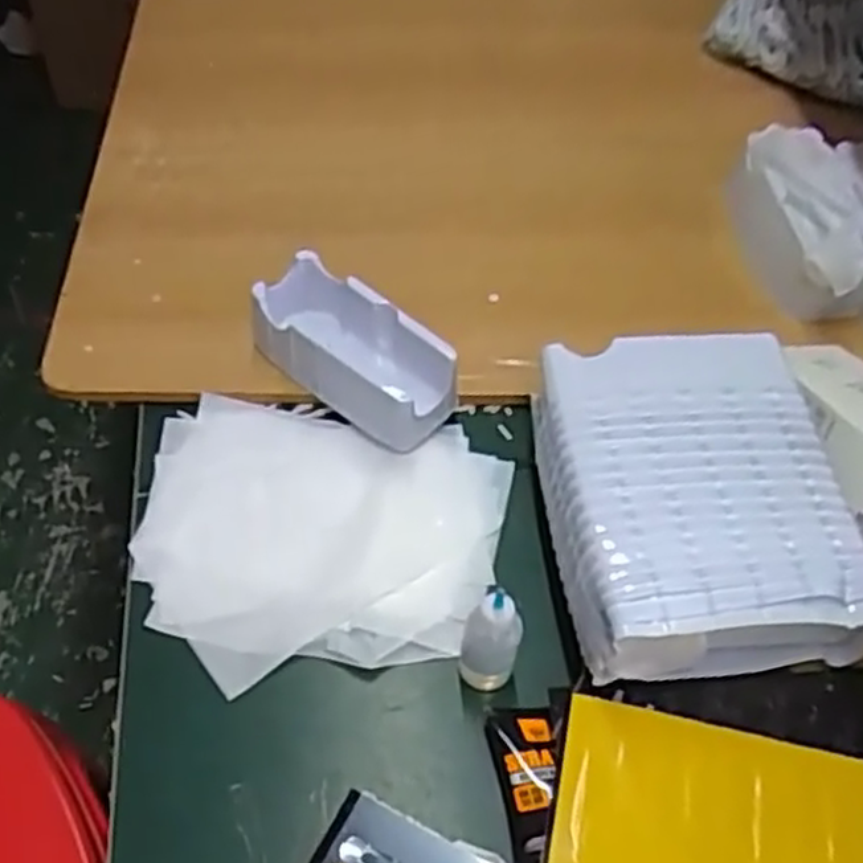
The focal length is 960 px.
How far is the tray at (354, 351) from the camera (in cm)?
72.9
